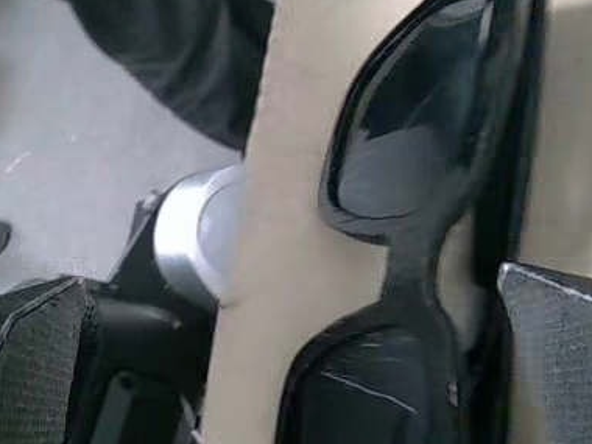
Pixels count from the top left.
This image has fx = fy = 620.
The surface at (435,8) or the surface at (385,370): which one is nearer the camera? -> surface at (385,370)
From this vantage point, how far off is the surface at (348,95), in m? No need to be exact. Just the number. -> 0.14
Is the surface at (550,309) at a shallower depth than the surface at (366,70)? (Y/N) -> Y.
Depth to the surface at (538,75), please. Give it in m. No need to be exact. Just the number. -> 0.13
How much distance separates the camera from the surface at (488,125), in m? No need to be exact. Just the number. -> 0.12
